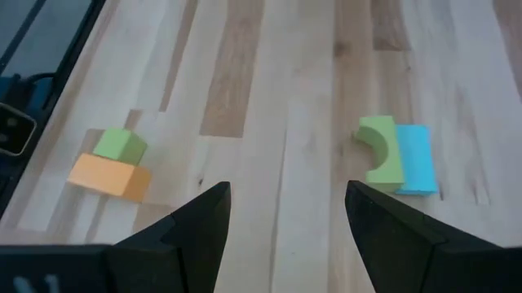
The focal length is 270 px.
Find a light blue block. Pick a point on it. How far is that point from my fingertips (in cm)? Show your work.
Where the fingertips would meet: at (289, 193), depth: about 10.9 cm
Light blue block: at (419, 185), depth: about 21.6 cm
Forward = object depth - fingertip depth = 21.6 - 10.9 = 10.7 cm
Right of the fingertips: about 11.7 cm
Down from the fingertips: about 1.2 cm
Distance = sqrt(forward^2 + right^2 + down^2) = sqrt(10.7^2 + 11.7^2 + 1.2^2) = 15.9 cm
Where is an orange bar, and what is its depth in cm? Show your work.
Pixel: (120, 179)
Edge pixels: (73, 167), (147, 186)
Apparent span = sqrt((147 - 73)^2 + (186 - 167)^2) = 76 px
Real span: about 6.7 cm
Distance = focal length * real span / apparent span = 270 * 6.7 / 76 = 23.8 cm
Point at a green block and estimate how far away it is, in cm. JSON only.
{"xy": [120, 146], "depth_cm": 24.6}
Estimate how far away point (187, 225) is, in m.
0.069
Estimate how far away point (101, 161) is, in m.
0.242
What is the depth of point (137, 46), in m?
0.335
